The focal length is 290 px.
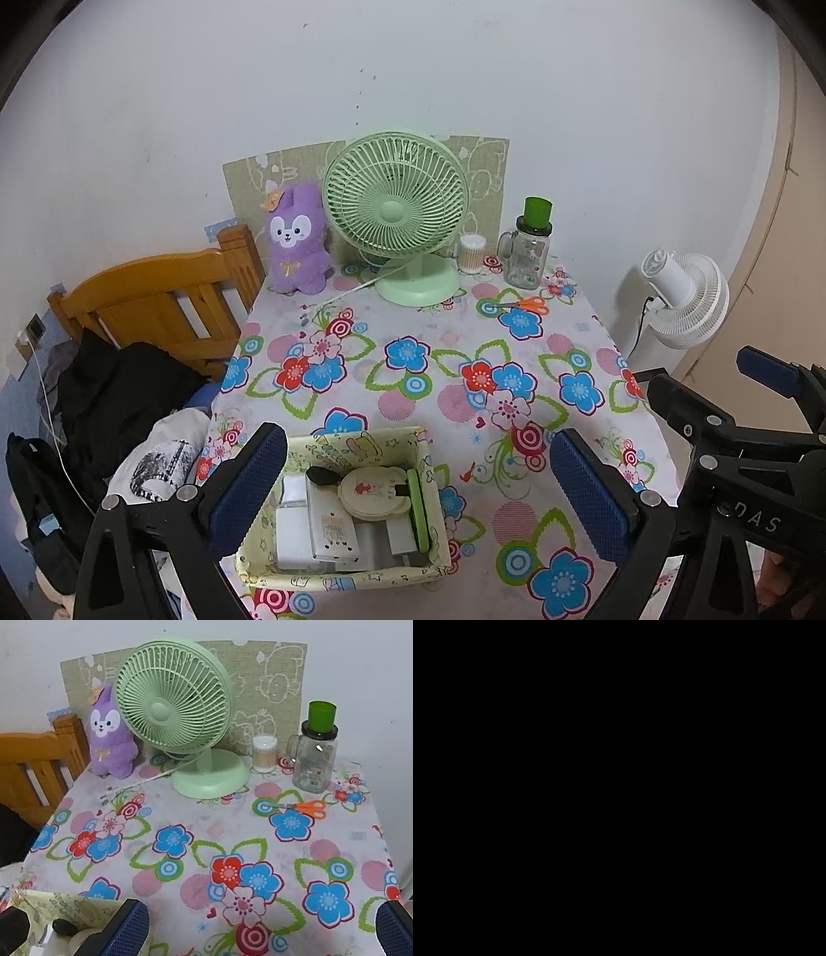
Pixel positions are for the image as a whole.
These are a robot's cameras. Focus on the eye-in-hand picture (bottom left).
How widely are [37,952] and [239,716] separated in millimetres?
619

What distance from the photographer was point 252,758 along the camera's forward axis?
2.183 ft

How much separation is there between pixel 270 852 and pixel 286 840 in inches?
1.44

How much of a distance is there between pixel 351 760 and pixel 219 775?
0.34 m

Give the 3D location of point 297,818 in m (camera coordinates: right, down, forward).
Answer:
(0.172, 0.056, 0.535)

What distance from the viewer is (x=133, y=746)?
68.0cm

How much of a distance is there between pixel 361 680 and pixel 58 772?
34.51 inches

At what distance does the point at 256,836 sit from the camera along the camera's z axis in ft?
1.67

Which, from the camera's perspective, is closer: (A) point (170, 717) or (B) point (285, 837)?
(A) point (170, 717)

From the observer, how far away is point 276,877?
435 millimetres

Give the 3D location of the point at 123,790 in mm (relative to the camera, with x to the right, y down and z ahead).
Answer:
(-193, 3, 662)

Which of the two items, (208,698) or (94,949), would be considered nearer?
(94,949)

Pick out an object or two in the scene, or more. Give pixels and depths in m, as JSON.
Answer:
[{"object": "box", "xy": [74, 910], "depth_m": 0.343}]

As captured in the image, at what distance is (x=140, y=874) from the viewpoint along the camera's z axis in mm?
470

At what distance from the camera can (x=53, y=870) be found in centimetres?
49.4

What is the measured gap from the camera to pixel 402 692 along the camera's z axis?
0.54 m

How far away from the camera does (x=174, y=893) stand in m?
0.43

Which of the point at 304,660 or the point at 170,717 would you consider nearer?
the point at 170,717
